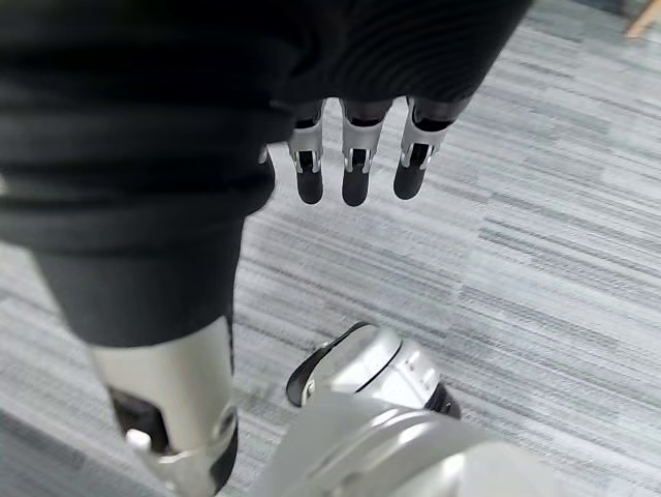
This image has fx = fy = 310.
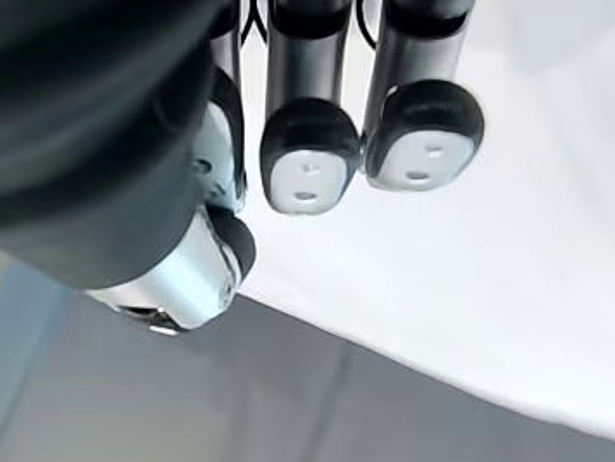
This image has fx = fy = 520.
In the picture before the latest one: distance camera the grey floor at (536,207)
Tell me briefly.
Maybe 22.9 inches.
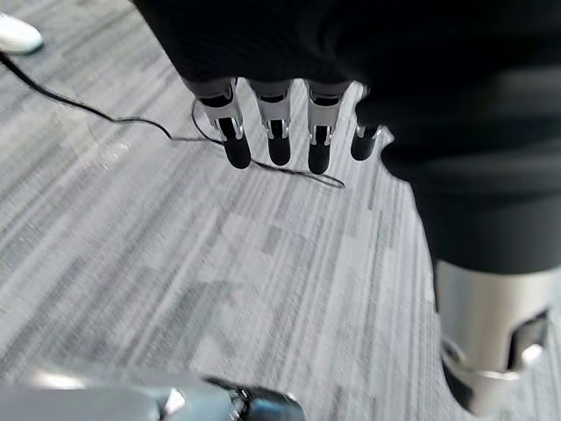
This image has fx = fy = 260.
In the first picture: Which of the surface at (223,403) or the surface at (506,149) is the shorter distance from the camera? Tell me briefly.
The surface at (223,403) is closer to the camera.
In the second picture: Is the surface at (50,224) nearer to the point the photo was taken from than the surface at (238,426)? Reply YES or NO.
YES
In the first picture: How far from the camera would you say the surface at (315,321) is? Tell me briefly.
21.9 inches or so.
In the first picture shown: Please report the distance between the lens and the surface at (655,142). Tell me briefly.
It's 23.7 inches away.
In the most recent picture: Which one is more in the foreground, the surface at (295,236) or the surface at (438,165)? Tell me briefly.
It's the surface at (438,165).
